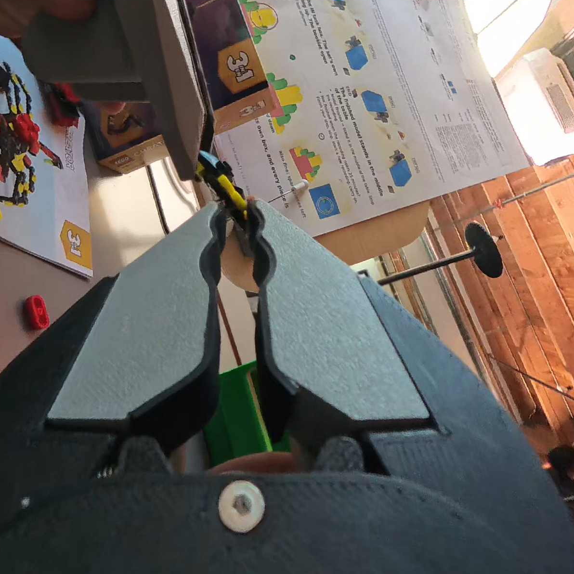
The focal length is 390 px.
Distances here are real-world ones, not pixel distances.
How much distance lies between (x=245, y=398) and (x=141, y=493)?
0.252 m

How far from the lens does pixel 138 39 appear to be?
0.111m

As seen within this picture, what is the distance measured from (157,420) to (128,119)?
0.262m

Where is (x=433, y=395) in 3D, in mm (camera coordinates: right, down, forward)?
(25, 18, 75)

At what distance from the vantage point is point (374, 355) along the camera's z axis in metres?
0.080

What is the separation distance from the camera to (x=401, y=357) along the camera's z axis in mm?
81

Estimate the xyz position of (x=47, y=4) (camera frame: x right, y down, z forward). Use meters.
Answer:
(-0.079, -0.093, 0.108)

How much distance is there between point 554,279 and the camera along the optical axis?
5.327 metres

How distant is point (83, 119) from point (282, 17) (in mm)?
240

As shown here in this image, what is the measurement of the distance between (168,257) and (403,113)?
15.71 inches

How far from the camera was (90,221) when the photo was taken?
237 mm

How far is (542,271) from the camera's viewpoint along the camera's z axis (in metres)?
5.346

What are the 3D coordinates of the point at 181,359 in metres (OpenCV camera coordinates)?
(-0.021, 0.013, 0.074)

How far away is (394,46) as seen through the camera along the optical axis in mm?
427

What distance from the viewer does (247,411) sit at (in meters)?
0.298

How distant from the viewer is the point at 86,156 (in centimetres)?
25.4
